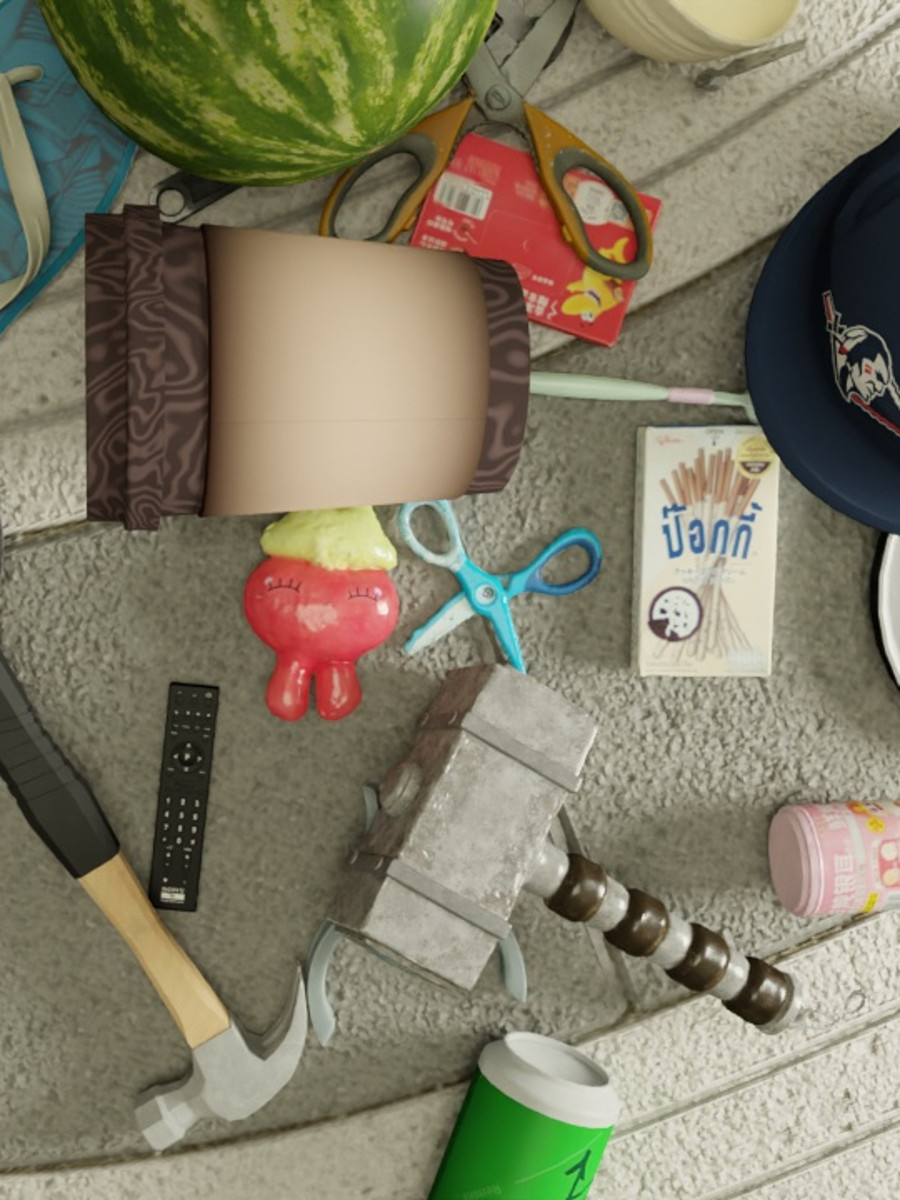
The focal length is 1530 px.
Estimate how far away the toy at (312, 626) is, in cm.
89.8
